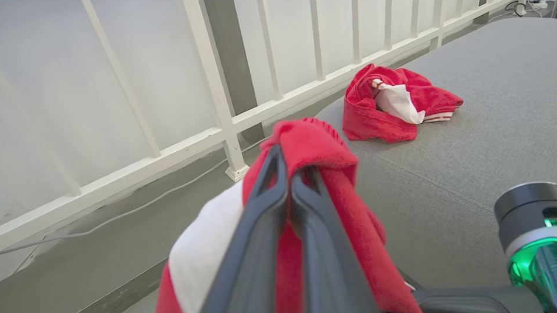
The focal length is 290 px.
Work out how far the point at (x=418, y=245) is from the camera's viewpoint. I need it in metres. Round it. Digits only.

0.50

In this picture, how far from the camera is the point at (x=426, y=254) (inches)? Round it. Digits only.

19

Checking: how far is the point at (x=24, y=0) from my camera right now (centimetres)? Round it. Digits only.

64

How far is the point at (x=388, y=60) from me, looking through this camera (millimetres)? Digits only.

1177

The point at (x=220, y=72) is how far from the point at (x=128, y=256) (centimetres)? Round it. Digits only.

66

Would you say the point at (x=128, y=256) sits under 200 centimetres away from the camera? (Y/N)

Y

